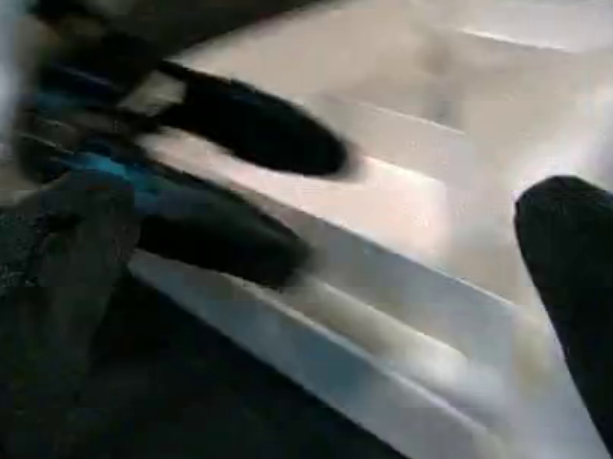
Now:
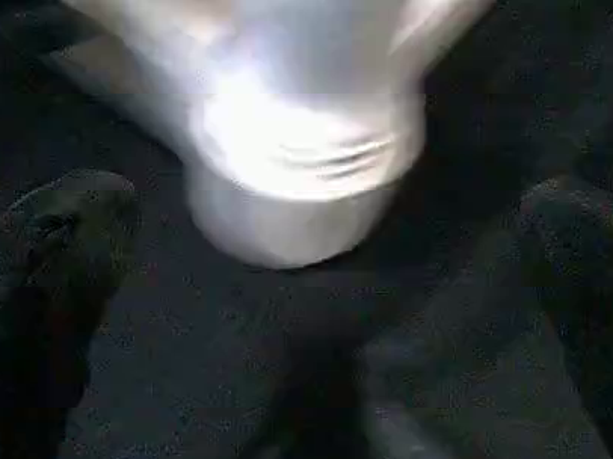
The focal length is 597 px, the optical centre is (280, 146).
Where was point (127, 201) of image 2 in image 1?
on the gripper
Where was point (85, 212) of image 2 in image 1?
on the gripper
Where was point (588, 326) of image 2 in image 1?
on the gripper
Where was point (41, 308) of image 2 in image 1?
on the gripper
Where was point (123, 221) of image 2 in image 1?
on the gripper
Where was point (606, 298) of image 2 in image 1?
on the gripper
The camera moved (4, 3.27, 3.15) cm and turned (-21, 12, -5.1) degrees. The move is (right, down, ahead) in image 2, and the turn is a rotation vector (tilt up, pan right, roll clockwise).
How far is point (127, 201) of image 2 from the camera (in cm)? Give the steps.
Match in image 1: it moves with the camera, so can't triangulate
Depth: about 9.2 cm
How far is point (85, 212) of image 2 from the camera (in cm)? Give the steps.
Match in image 1: it moves with the camera, so can't triangulate
Depth: about 8.0 cm
